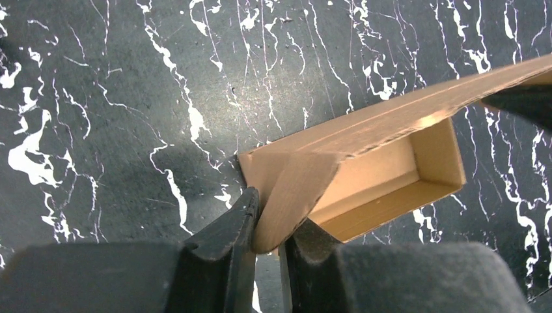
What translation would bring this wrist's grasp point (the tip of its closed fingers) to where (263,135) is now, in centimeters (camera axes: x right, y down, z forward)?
(-0.4, -3.9, 10.7)

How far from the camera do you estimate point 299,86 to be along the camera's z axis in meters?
0.26

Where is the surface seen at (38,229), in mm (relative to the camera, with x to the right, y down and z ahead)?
(-180, 55, 215)

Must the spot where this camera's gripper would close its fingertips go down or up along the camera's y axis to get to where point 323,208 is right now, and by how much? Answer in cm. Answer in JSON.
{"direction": "down", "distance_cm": 3.0}

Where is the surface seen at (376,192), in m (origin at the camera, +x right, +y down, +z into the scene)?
(0.107, 0.033, 0.286)

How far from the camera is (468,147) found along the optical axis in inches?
12.56

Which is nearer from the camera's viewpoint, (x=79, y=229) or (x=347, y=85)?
(x=79, y=229)

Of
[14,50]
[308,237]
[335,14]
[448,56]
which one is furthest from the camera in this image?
[448,56]

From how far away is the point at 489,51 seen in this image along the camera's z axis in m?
0.32

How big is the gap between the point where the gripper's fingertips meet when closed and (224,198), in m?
0.11

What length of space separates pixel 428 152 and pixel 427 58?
0.10 metres

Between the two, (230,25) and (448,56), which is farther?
(448,56)

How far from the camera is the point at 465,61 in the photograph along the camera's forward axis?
31.1 centimetres

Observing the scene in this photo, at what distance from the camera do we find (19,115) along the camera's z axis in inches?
8.16

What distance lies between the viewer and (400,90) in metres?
0.29

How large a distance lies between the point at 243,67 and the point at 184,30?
57 mm

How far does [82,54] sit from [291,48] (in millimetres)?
172

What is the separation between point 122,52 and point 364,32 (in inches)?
8.74

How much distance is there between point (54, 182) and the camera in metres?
0.22

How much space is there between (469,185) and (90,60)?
1.311 ft

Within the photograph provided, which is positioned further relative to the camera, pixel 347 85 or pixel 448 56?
pixel 448 56

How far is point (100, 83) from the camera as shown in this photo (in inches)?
8.66

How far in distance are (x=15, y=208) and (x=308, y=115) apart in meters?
0.25

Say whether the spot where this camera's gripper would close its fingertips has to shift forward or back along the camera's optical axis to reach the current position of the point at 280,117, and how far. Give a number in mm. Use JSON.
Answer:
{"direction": "forward", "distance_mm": 110}

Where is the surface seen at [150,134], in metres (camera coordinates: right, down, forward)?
(-0.099, -0.021, 0.232)

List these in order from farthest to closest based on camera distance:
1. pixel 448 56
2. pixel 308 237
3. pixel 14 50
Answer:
pixel 448 56 > pixel 14 50 > pixel 308 237

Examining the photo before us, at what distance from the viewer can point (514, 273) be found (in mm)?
350
